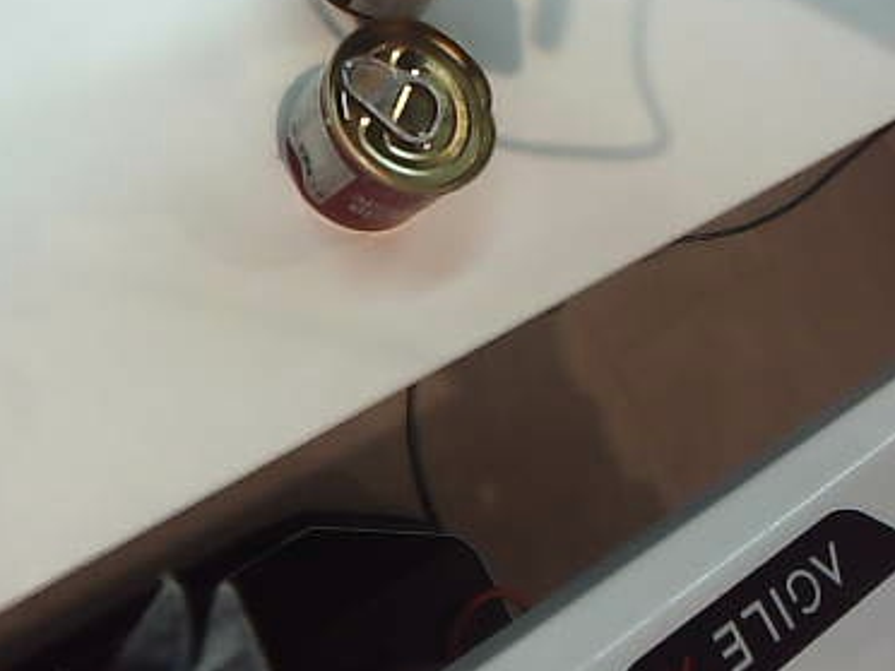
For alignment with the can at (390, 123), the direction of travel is right.
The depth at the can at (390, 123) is 11.9 in.
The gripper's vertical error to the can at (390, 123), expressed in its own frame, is 1.9 in down.
